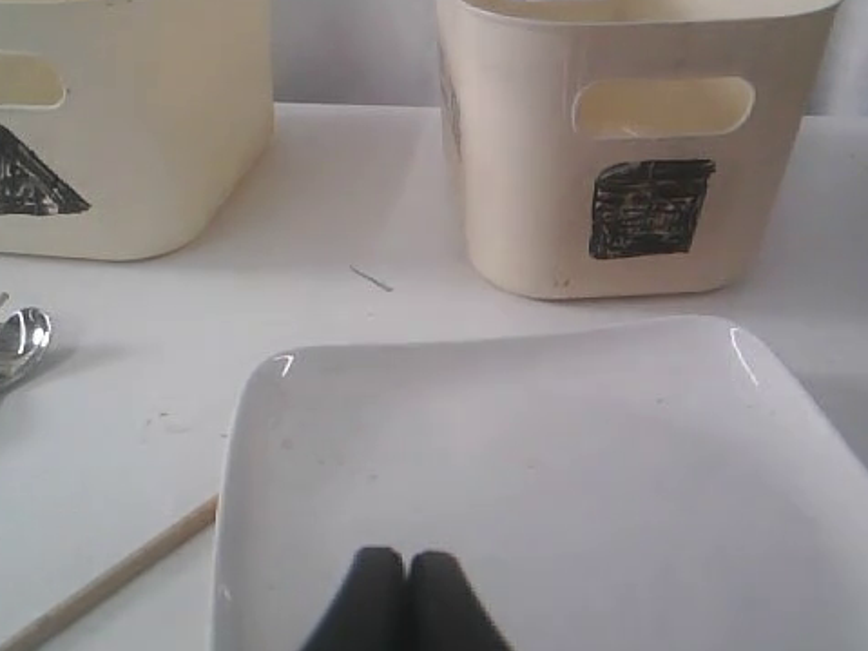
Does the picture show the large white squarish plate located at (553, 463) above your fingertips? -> Yes.
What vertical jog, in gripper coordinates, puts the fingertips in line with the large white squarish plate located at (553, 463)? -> Down 9.3 cm.
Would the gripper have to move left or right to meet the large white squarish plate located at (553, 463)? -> Right.
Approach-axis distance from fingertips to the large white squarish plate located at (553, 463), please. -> 23.1 cm.
